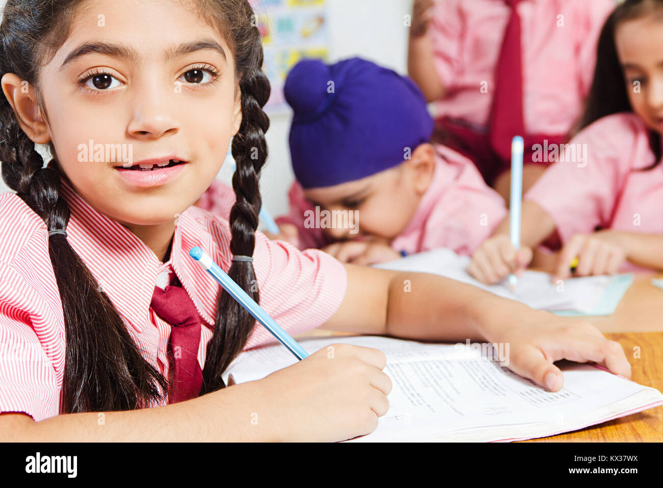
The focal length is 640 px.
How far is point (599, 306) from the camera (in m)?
0.860
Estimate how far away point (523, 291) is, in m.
0.916
